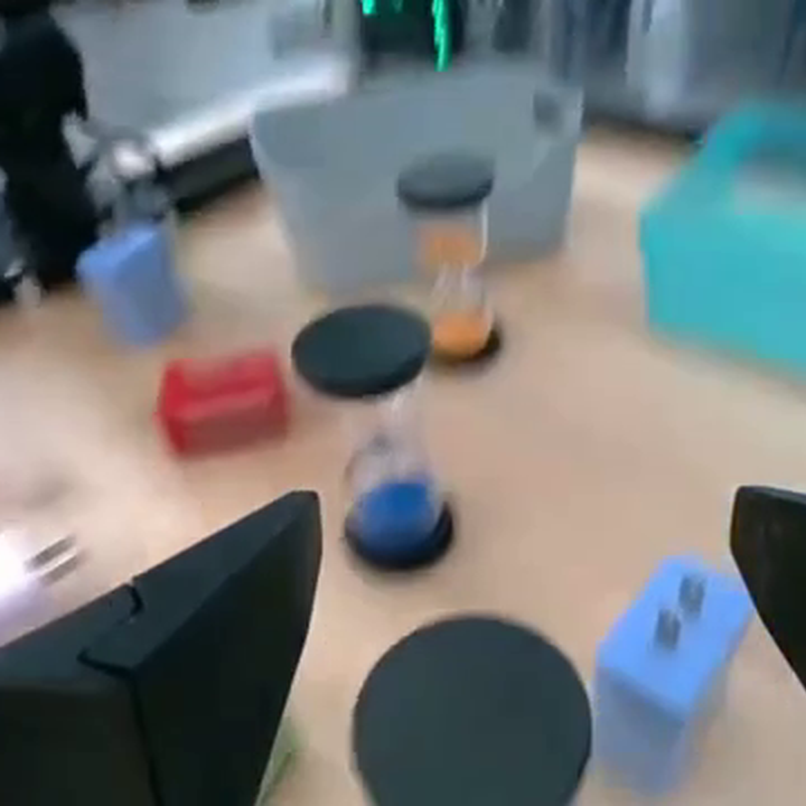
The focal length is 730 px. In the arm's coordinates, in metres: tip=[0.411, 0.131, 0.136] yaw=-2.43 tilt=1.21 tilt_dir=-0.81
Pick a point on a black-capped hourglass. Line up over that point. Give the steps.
Black-capped hourglass: pixel (471, 706)
Going straight down, the gripper lands at: (551, 686)
Gap right in the picture ≈ -0.015 m
Gap up in the picture ≈ -0.003 m
Picture right, in the arm's axes = (cos(yaw), sin(yaw)) = (cos(-2.43), sin(-2.43)) = (-0.757, -0.653)
Picture up, in the arm's axes = (-sin(yaw), cos(yaw)) = (0.653, -0.757)
Move = gap right × picture right + gap up × picture up = -0.015 × (-0.757, -0.653) + (-0.003) × (0.653, -0.757) = (0.009, 0.012) m
Target = tip + move = (0.411, 0.131) + (0.009, 0.012) = (0.420, 0.143) m
Length of the move = √(0.009² + 0.012²) = 0.015 m
Lined up before the move (within 0.02 m)? 0.015 < 0.02, so yes
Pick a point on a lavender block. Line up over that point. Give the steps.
Lavender block: pixel (672, 639)
Going straight down, the gripper lands at: (551, 686)
Gap right in the picture ≈ 0.035 m
Gap up in the picture ≈ 0.036 m
Picture right, in the arm's axes = (cos(yaw), sin(yaw)) = (cos(-2.43), sin(-2.43)) = (-0.757, -0.653)
Picture up, in the arm's axes = (-sin(yaw), cos(yaw)) = (0.653, -0.757)
Move = gap right × picture right + gap up × picture up = 0.035 × (-0.757, -0.653) + 0.036 × (0.653, -0.757) = (-0.003, -0.050) m
Target = tip + move = (0.411, 0.131) + (-0.003, -0.050) = (0.408, 0.081) m
Length of the move = √((-0.003)² + (-0.050)²) = 0.050 m
Lined up before the move (within 0.02 m)? 0.050 ≥ 0.02, so no
